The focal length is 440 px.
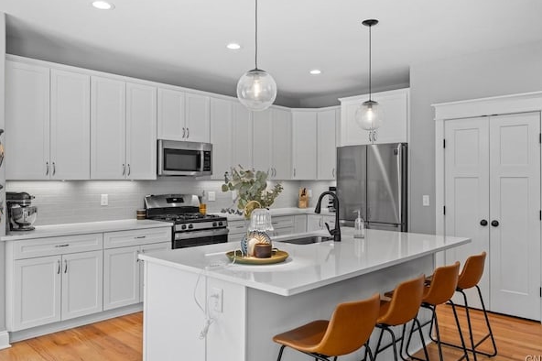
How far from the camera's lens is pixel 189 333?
2.51 m

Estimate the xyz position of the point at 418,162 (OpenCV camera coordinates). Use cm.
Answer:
(169, -20, 505)

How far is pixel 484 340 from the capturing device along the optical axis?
3690mm

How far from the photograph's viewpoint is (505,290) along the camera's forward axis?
14.4 ft

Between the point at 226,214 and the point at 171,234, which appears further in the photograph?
the point at 226,214

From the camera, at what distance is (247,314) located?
2.18 metres

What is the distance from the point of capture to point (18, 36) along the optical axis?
405 cm

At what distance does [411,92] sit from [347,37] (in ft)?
4.54

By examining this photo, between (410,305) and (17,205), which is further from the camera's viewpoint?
(17,205)

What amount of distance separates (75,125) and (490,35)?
13.1 ft

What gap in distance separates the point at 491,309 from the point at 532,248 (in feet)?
2.46

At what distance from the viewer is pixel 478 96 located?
4.60 metres

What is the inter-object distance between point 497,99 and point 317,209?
2.48m

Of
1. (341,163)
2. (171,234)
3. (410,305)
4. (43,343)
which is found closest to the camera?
(410,305)

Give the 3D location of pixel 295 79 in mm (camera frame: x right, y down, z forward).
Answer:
(317, -1325, 5781)

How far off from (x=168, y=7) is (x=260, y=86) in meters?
1.25

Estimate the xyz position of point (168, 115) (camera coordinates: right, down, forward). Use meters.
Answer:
(-1.17, -0.74, 5.04)

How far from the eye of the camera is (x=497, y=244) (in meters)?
4.47

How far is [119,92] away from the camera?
4.59 meters

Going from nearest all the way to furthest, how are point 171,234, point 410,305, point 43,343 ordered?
point 410,305 → point 43,343 → point 171,234

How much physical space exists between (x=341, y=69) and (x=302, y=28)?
59.4 inches

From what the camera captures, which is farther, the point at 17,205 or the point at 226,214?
the point at 226,214

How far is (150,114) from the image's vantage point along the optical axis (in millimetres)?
4866
